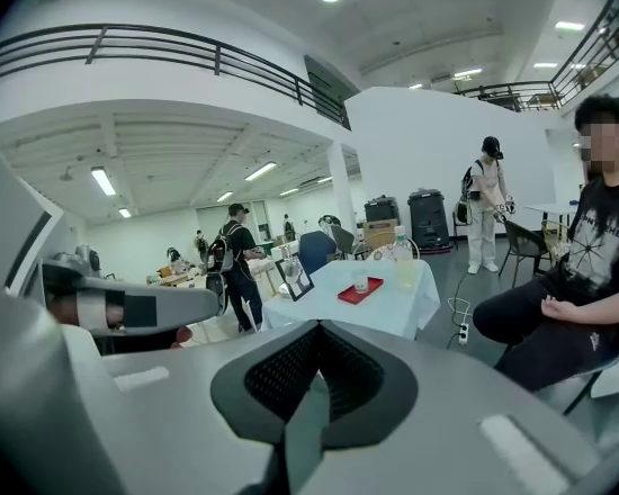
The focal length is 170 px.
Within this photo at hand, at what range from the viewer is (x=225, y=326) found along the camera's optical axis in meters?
2.081

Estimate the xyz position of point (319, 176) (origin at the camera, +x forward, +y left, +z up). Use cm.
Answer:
(536.9, -29.6, 237.5)

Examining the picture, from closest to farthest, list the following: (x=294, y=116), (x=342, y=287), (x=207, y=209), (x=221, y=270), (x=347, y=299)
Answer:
(x=347, y=299)
(x=342, y=287)
(x=221, y=270)
(x=294, y=116)
(x=207, y=209)

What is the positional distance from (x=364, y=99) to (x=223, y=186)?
14.756ft

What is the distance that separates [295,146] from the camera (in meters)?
3.419

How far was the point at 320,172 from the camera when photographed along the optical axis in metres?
5.228

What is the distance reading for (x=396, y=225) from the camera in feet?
8.211

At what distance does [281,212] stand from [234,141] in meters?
3.377

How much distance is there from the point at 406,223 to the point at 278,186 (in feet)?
14.231

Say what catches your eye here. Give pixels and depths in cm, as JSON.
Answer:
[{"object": "tray", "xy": [365, 291], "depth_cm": 65.8}]

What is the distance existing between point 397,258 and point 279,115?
2.385 metres

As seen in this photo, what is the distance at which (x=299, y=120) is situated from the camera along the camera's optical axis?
2.212 meters

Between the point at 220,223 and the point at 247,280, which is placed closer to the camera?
the point at 247,280

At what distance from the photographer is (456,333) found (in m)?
0.961

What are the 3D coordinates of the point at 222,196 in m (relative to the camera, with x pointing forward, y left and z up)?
(5.214, 2.897, 1.659)

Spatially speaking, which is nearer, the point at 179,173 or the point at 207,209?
the point at 179,173

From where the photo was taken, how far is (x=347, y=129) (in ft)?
10.574

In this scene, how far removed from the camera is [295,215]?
6.367m
